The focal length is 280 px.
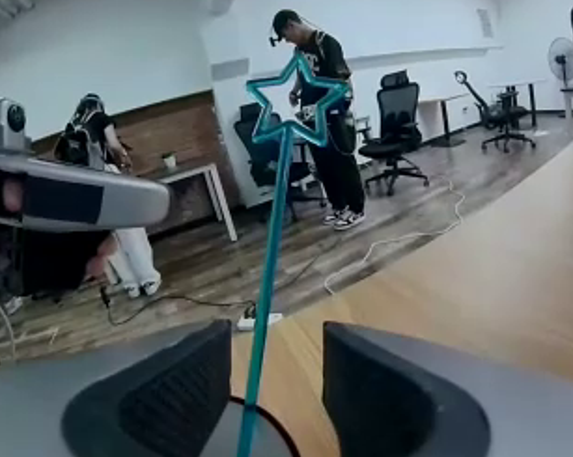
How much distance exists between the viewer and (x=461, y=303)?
0.756ft

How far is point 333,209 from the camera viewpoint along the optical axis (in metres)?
2.52

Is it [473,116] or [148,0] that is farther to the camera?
[473,116]

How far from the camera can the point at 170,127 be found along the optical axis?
2.62 metres

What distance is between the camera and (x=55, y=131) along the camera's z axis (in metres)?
2.10

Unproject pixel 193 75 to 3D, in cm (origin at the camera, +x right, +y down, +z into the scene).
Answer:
(-92.4, -148.7, 241.8)

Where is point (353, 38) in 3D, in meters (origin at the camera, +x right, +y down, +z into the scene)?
(0.833, -2.256, 2.856)

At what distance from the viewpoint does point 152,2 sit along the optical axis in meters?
2.03

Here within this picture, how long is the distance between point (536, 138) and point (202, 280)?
4142mm

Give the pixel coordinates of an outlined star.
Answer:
[293, 107]

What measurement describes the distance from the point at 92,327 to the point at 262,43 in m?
2.96

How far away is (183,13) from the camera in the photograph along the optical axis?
2.17 metres

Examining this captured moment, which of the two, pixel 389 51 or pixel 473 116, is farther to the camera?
pixel 473 116

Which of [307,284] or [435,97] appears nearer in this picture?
[307,284]

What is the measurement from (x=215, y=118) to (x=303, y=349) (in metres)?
2.91

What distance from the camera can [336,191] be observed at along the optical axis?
7.170 ft

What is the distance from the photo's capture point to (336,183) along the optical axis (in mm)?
2125

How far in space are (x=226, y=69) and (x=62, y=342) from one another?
2618 mm
